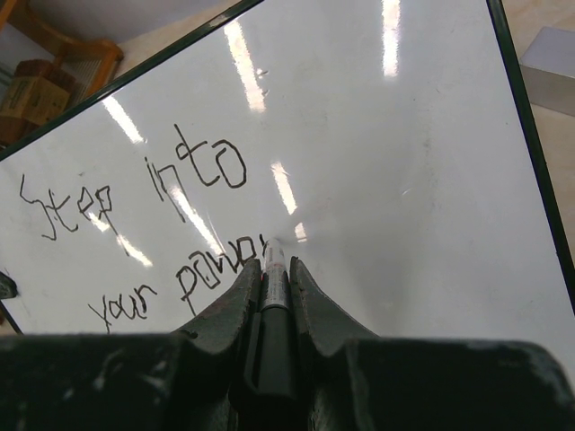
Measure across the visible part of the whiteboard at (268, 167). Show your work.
Real size ≈ 33.5 cm
Edge pixels: (20, 150), (537, 187)
Apparent size = √((537 − 20)² + (187 − 150)²) = 518 px
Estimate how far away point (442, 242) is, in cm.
20.5
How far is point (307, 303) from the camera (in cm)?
9.8
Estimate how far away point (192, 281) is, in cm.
25.5
